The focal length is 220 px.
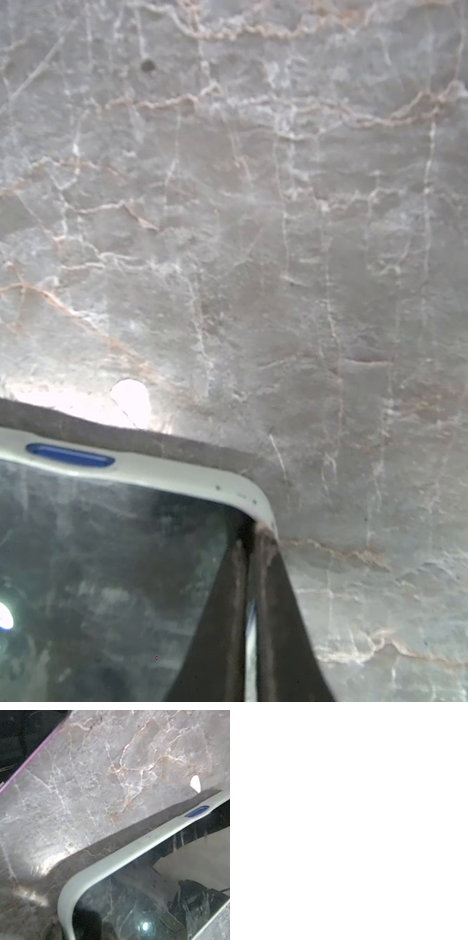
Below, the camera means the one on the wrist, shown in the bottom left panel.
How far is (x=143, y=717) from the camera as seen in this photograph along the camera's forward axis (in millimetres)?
112

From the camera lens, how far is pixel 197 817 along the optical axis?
5.38 inches

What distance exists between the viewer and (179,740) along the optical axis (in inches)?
5.21

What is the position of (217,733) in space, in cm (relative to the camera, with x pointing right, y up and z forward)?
(6.7, 5.8, 15.5)

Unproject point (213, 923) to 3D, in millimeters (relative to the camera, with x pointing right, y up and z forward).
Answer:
(74, -71, 193)

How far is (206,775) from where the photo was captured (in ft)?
0.509

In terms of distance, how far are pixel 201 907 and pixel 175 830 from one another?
2.35 inches

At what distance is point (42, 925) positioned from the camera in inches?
3.73

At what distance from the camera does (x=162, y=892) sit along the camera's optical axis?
0.412 ft

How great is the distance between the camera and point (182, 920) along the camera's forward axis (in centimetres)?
14.4

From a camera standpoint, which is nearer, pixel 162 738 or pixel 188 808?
pixel 162 738

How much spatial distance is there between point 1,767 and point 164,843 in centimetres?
8.5

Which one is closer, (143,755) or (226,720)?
(143,755)

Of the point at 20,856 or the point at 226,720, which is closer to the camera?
the point at 20,856

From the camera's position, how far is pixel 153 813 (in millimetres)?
128

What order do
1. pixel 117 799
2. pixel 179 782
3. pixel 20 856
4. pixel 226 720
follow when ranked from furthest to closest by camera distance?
pixel 226 720 → pixel 179 782 → pixel 117 799 → pixel 20 856

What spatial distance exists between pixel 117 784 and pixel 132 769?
0.038ft

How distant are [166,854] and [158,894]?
2.0 centimetres

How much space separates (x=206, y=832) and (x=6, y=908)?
11.8 cm

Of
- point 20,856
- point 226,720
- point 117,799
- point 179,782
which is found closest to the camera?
point 20,856

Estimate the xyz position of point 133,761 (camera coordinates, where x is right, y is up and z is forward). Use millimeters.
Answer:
(9, 30, 113)

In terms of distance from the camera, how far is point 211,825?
0.486 feet
